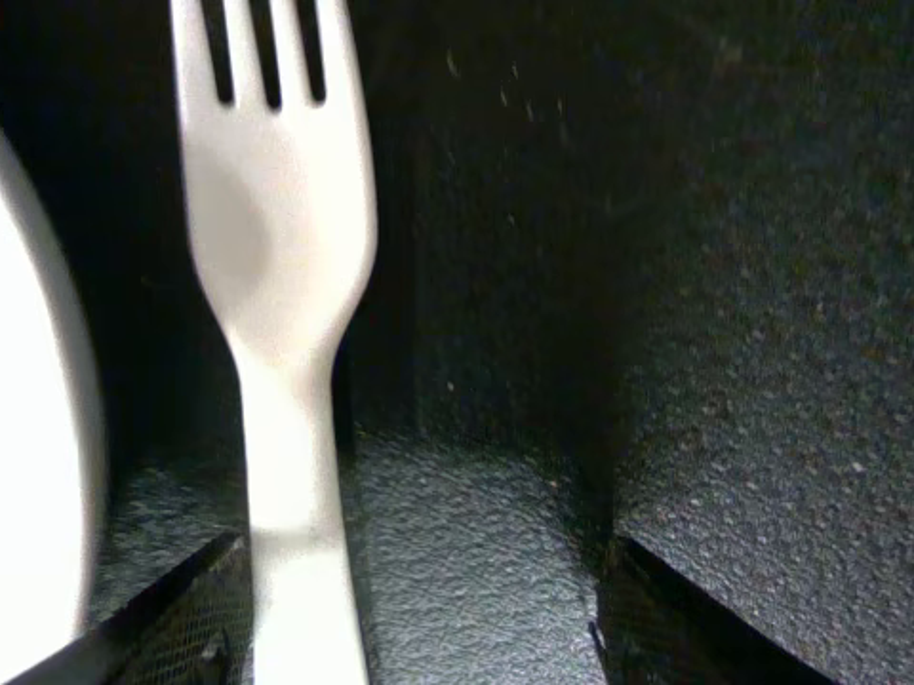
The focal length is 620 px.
Which way must you shift to be aligned with the white fork: left or right?
left
How far must the jaws travel forward to reach the level of the white fork? Use inches. Just the number.
0.7
